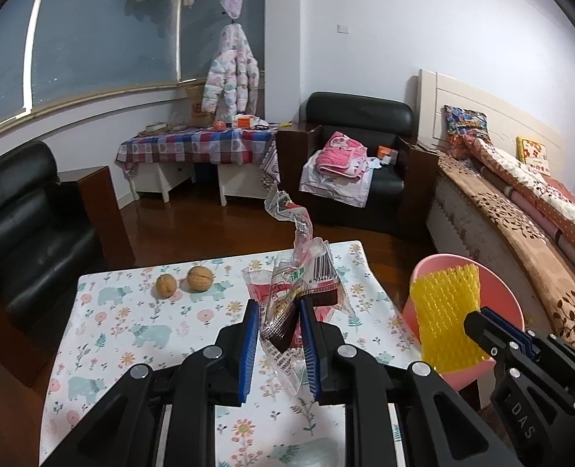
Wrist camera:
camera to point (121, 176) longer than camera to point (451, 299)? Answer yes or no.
Yes.
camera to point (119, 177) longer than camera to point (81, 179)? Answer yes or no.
Yes.
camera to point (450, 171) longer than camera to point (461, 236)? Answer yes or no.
Yes.
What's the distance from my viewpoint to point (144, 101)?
1.606 m.
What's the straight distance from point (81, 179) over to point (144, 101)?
1.369 m.
